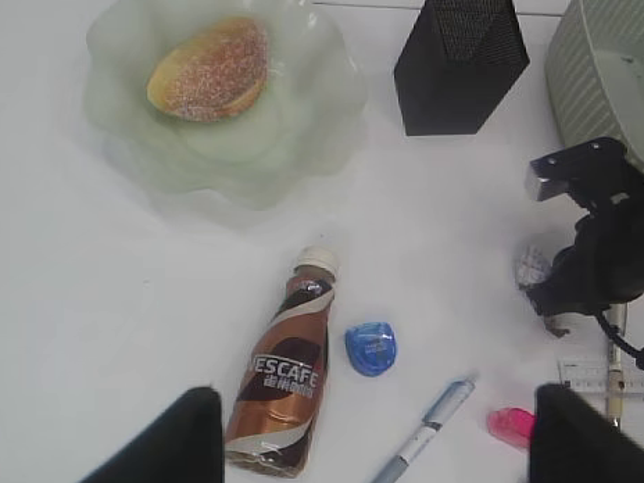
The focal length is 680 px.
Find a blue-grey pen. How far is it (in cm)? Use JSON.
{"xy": [458, 389], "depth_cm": 53.6}
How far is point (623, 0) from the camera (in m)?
0.663
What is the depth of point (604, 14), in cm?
67.4
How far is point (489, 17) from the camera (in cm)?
57.9
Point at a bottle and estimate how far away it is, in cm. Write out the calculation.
Location: (283, 385)
Endpoints: (255, 351), (326, 369)
Size in pixels = √((326 - 255)² + (369 - 351)²) = 73 px
Physical size ≈ 5.1 cm
Distance from the camera = focal length × physical size / size in pixels = 680 × 5.1 / 73 = 47.5 cm
